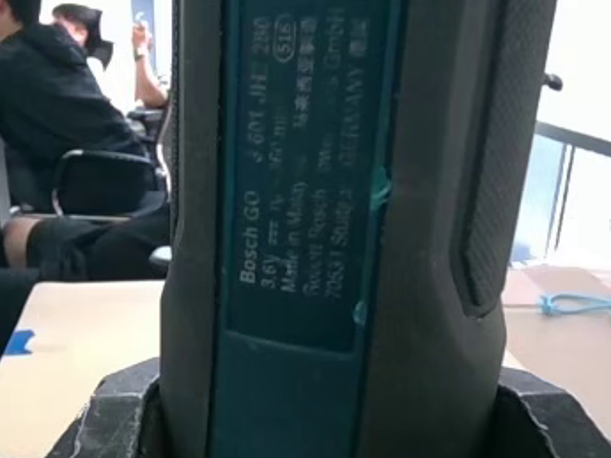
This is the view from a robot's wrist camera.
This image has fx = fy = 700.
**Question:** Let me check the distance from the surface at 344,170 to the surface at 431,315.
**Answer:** 1.5 cm

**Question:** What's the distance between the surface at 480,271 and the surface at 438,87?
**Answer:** 1.7 cm

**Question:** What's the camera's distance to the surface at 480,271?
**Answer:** 6.4 cm

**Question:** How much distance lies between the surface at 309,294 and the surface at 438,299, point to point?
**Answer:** 1.1 cm

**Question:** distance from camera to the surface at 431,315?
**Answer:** 6.3 cm

